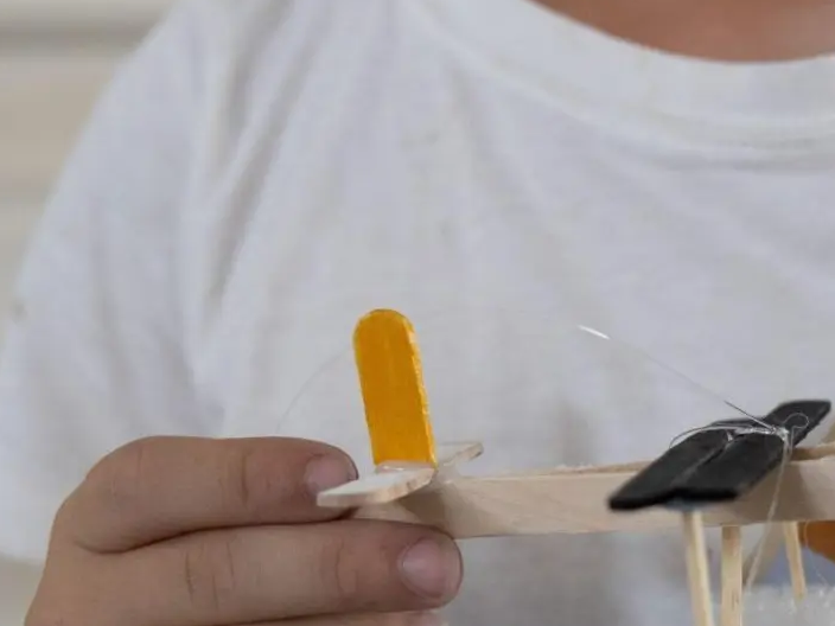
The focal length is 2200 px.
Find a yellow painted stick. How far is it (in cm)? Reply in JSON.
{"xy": [393, 391], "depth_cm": 40.4}
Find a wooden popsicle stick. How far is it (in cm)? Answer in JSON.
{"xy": [591, 490], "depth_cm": 38.4}
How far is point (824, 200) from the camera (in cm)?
48.3
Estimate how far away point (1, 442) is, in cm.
52.4
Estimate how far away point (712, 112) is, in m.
0.483
